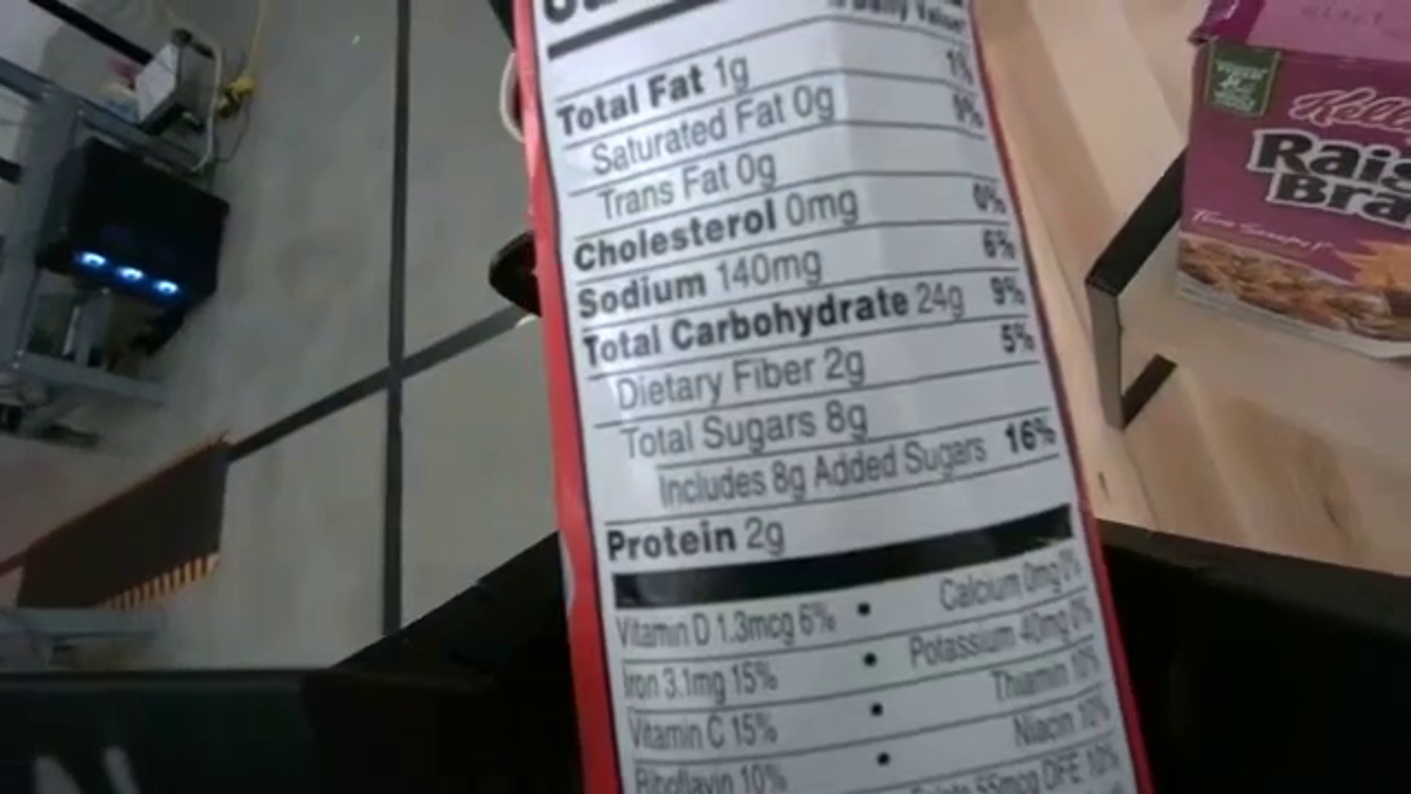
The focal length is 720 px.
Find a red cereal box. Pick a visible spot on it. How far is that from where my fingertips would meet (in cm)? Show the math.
Where the fingertips would meet: pixel (777, 529), depth ≈ 11.0 cm
Red cereal box: pixel (816, 398), depth ≈ 6.0 cm
Forward = object depth - fingertip depth = 6.0 - 11.0 = -5.0 cm
Right of the fingertips ≈ -0.1 cm
Down from the fingertips ≈ -2.0 cm
Straight-line distance = sqrt(forward^2 + right^2 + down^2) = sqrt((-5.0)^2 + (-0.1)^2 + (-2.0)^2) = 5.4 cm
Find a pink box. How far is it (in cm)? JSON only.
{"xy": [1323, 164], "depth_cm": 14.9}
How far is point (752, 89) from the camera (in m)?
0.063
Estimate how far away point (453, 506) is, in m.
1.786
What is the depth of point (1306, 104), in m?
0.138
